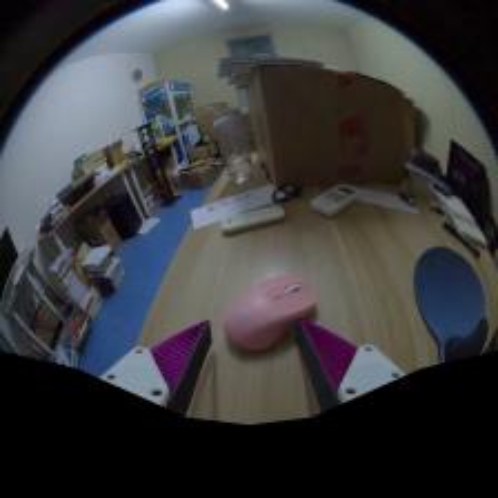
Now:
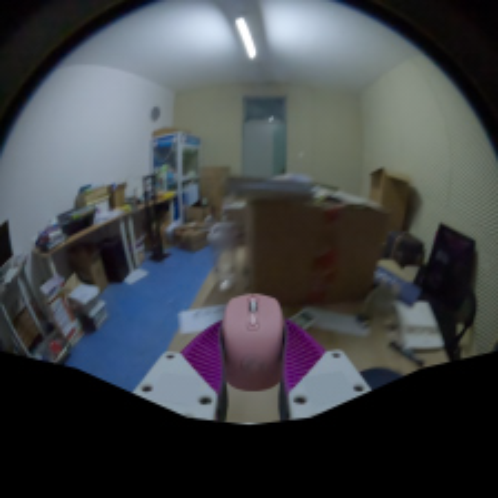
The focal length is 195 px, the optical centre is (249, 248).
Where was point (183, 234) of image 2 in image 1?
[190, 172]
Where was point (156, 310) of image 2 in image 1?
[174, 250]
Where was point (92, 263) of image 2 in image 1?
[100, 225]
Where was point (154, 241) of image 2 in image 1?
[162, 187]
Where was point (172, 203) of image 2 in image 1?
[173, 148]
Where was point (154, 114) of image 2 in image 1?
[136, 76]
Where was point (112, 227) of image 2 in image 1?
[115, 185]
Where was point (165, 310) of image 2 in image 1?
hidden
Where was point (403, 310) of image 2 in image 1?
[443, 198]
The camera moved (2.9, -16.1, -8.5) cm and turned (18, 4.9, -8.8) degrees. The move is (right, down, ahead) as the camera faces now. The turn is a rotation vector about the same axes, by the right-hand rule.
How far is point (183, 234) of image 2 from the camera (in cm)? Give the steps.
Same point in image 1: (190, 172)
Lens distortion: too large to triangulate
Depth by eye ≈ 267.2 cm
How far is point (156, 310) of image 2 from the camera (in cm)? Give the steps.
Same point in image 1: (174, 250)
Lens distortion: too large to triangulate
Depth by eye ≈ 155.1 cm
